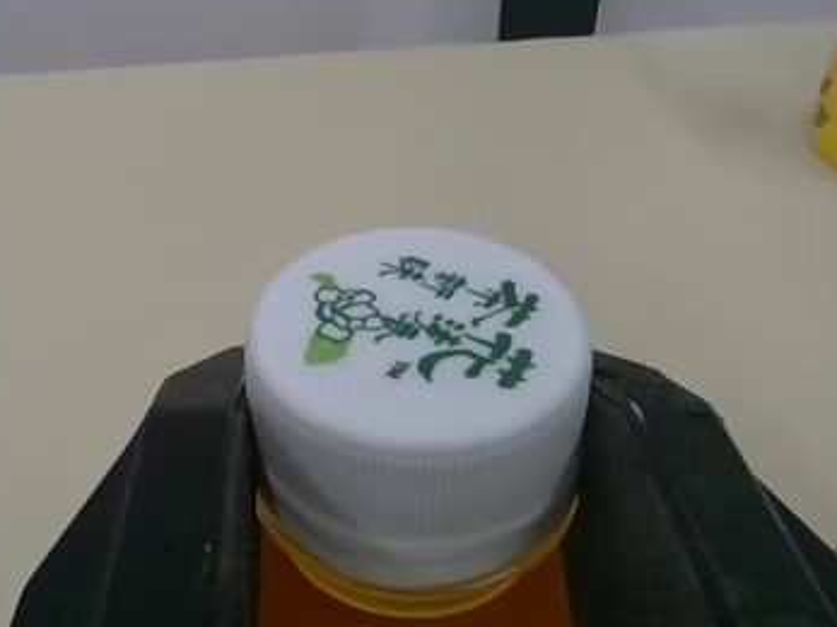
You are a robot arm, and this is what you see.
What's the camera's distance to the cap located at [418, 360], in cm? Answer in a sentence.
The distance from the camera to the cap located at [418, 360] is 8.0 centimetres.
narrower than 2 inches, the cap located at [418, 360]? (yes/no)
Yes
